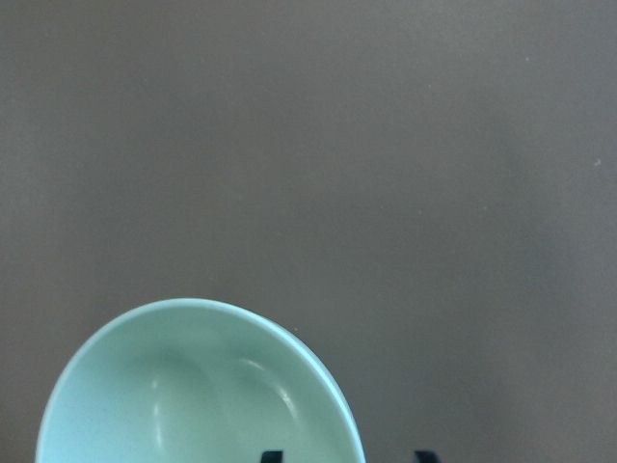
Query: distance from point x=555, y=304 to point x=167, y=278?
[A] 18.5 cm
[B] 8.9 cm
Result: A
Query: Please report the distance between the lens and point x=557, y=83.
[A] 19.8 cm
[B] 43.5 cm
Result: A
Query: What distance separates point x=507, y=430 from the camera?
[A] 19.1 cm
[B] 11.7 cm
Result: A
Query: Who's closer to the camera, point x=40, y=414 or point x=229, y=342?
[A] point x=229, y=342
[B] point x=40, y=414
Result: A
Query: Point x=281, y=444 — depth?
[A] 21.0 cm
[B] 10.1 cm
Result: A
Query: Can you tell me which is farther away, point x=555, y=304 or point x=167, y=278?
[A] point x=167, y=278
[B] point x=555, y=304
Result: A
